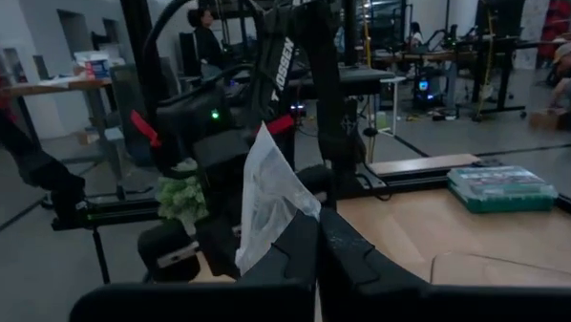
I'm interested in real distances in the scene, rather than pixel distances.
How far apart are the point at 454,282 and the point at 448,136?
11.268ft

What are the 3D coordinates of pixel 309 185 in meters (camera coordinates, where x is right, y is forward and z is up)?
(0.023, 0.299, -0.024)

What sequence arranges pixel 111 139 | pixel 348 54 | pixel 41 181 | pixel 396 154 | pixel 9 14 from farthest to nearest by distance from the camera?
pixel 9 14 > pixel 396 154 > pixel 111 139 > pixel 348 54 > pixel 41 181

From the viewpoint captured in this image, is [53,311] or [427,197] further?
[53,311]

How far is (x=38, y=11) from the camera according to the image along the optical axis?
13.730 feet

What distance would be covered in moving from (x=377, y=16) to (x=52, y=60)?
468.9 centimetres

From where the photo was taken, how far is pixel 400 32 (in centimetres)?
458.7

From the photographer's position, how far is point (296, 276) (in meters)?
0.060

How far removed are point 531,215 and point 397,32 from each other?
4.678m

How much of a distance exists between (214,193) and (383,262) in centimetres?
23.2

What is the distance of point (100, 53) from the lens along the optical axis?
8.363 ft

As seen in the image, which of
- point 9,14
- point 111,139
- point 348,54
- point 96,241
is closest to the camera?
point 96,241

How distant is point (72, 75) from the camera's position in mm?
2577

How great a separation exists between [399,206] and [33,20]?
5.381 metres

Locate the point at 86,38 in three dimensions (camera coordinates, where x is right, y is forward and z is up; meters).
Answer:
(-3.096, 4.793, 1.897)

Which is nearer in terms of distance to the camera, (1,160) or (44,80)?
(44,80)

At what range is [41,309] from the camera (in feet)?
4.803

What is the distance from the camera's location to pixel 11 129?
0.604 metres

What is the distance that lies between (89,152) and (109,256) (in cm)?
157.1

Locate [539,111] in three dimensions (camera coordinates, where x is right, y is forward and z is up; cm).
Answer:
(285.1, 348.0, 55.6)

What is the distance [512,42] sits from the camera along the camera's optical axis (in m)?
3.539

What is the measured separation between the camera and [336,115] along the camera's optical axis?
583mm

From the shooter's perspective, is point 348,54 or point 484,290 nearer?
point 484,290
